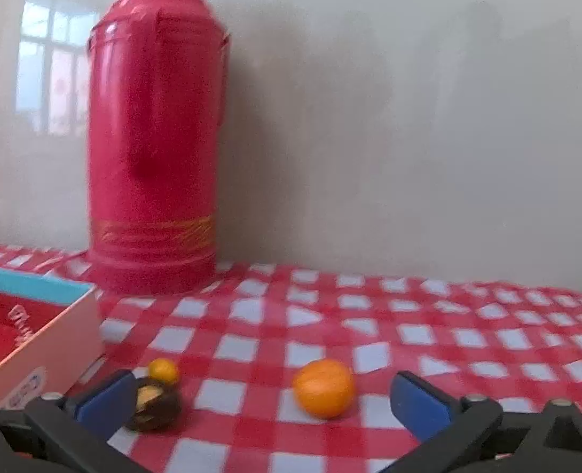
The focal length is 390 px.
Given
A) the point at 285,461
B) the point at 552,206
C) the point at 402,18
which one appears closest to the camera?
the point at 285,461

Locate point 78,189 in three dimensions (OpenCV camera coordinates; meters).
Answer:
(-0.306, -0.075, 0.519)

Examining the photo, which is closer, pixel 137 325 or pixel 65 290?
pixel 65 290

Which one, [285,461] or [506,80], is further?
[506,80]

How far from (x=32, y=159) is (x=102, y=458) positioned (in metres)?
0.601

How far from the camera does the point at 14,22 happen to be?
0.457 metres

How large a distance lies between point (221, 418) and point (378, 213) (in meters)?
0.351

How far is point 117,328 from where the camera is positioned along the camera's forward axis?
0.320 metres

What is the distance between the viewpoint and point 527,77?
0.450m

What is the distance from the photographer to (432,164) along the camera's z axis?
49.0cm

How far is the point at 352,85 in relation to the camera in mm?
473

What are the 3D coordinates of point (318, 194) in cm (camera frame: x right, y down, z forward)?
(3.5, -5.4, 50.7)

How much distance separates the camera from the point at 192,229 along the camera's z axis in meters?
0.399

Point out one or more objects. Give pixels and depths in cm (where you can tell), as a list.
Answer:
- red box [24, 328]
- tall red thermos [152, 142]: 34.2 cm
- dark brown broken fruit [155, 406]: 19.5 cm
- small orange fruit [162, 369]: 24.7 cm

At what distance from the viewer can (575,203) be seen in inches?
19.08

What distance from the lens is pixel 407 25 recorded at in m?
0.449

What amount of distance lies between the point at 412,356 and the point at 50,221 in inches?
21.05

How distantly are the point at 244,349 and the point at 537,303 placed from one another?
15.53 inches
